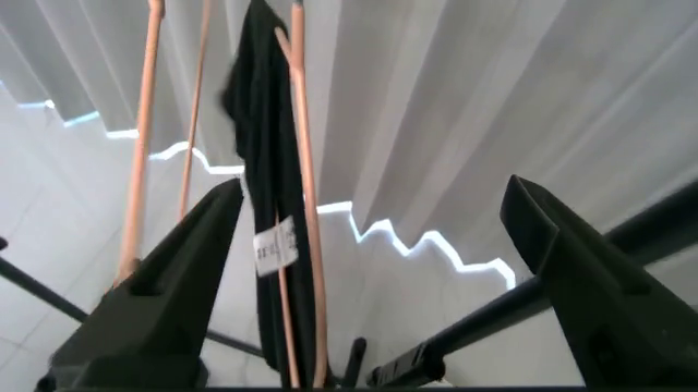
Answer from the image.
How far away from the viewer does the point at <61, 34> sit? No need to be exact.
Answer:
roughly 96 cm
distance from camera to the point at <533, 51>? No need to be exact.
Answer:
roughly 62 cm
Which of the point at <364, 36> and the point at <345, 220> is the camera farther from?
Answer:
the point at <345, 220>
does the camera sit more than 10 cm from the point at <504, 314>
Return a boolean.
Answer:
true
Find the depth of the point at <524, 32>. No need to be exact.
Answer:
roughly 60 cm
